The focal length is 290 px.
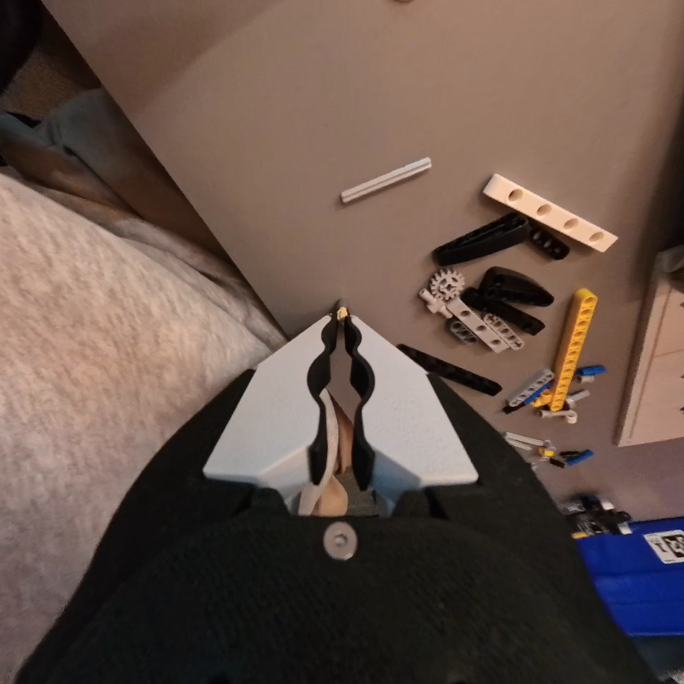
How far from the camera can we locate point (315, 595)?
44 millimetres

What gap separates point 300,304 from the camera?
0.554ft

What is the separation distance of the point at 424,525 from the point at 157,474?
57 millimetres

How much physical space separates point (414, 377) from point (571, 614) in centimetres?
5.8

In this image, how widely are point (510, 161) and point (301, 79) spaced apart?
0.091 m

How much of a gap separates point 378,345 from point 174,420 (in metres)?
0.094

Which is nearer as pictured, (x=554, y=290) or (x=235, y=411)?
(x=235, y=411)

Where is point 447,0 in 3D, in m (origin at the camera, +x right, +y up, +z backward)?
(0.034, 0.111, -0.094)

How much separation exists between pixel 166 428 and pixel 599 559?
523mm

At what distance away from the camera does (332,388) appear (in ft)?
0.707

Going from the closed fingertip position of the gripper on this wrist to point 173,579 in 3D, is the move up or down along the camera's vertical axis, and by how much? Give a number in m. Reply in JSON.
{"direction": "down", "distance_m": 0.052}

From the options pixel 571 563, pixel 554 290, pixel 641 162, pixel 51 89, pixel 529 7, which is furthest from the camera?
pixel 51 89

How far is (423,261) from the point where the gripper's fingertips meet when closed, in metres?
0.051

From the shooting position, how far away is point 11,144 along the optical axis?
6.46 inches

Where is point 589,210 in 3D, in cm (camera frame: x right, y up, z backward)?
(11.6, 6.2, -13.4)

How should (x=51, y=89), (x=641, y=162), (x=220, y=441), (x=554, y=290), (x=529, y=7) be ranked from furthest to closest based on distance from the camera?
(x=51, y=89) > (x=554, y=290) > (x=641, y=162) > (x=529, y=7) > (x=220, y=441)

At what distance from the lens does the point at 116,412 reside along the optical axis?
115 mm

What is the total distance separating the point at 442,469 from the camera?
65 mm

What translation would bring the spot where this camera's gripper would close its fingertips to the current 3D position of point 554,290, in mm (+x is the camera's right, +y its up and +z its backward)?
(120, 14, -9)

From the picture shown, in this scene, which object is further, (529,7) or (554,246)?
(554,246)

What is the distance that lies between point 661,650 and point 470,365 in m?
0.446

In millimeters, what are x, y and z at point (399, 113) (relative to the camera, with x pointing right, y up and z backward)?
(22, 90, -112)

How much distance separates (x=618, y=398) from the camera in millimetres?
219

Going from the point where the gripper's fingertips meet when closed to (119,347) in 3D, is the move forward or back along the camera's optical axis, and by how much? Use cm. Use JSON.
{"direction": "back", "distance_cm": 3.7}

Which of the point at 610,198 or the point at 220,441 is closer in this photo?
the point at 220,441

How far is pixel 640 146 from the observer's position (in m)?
0.118

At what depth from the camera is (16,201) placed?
0.095 m
